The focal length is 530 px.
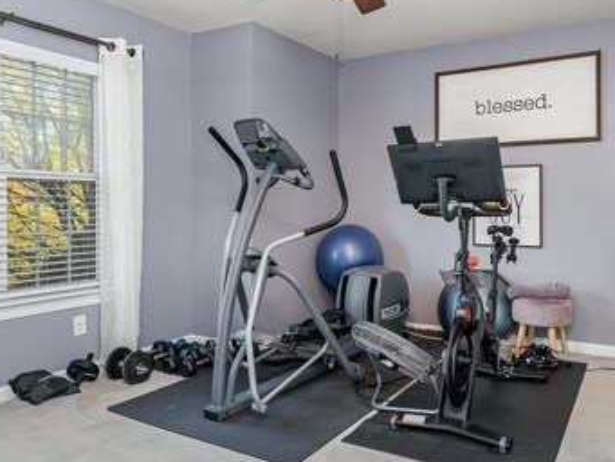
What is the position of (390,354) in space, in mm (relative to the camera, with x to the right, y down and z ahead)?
(442, 637, 2743)

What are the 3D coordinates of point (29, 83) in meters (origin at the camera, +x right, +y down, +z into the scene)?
(-1.75, -0.94, 3.48)

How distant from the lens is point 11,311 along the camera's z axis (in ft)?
11.3

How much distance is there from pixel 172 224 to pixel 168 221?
0.05m

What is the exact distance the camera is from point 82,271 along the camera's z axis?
12.6 ft

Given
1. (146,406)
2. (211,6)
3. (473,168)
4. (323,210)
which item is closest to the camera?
(473,168)

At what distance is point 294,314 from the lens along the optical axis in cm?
470

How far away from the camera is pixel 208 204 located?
14.6ft

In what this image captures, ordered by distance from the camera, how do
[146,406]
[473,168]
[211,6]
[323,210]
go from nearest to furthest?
1. [473,168]
2. [146,406]
3. [211,6]
4. [323,210]

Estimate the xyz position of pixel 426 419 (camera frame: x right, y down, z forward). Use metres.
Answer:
(0.63, 0.97, 2.73)

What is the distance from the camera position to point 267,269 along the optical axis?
3.13 meters

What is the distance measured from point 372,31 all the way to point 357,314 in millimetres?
2347

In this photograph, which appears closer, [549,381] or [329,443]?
[329,443]

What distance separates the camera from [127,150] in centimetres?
382

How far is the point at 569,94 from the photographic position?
4016 millimetres

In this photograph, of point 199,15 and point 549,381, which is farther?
point 199,15

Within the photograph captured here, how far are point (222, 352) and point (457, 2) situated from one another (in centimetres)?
285

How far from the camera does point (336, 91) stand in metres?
5.21

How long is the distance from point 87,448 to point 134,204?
175cm

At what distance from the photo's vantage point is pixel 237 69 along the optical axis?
168 inches

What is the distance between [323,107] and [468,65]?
140cm

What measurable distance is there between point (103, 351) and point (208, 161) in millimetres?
1641

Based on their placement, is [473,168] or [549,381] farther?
[549,381]
